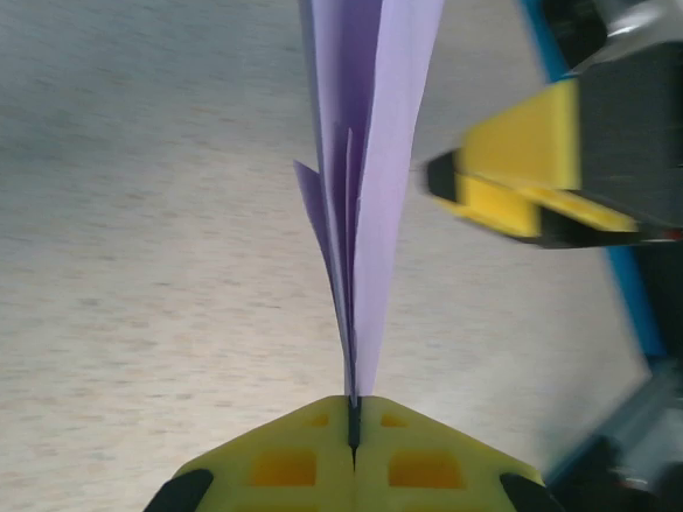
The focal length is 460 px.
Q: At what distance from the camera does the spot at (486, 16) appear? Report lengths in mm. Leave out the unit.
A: 541
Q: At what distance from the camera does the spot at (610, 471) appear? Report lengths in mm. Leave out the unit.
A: 452
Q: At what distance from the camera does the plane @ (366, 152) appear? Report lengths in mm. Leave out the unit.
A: 94
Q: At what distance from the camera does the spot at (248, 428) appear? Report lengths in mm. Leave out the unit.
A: 279
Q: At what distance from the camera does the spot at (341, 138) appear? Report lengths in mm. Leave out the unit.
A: 94
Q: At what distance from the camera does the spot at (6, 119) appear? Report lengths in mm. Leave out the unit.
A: 244
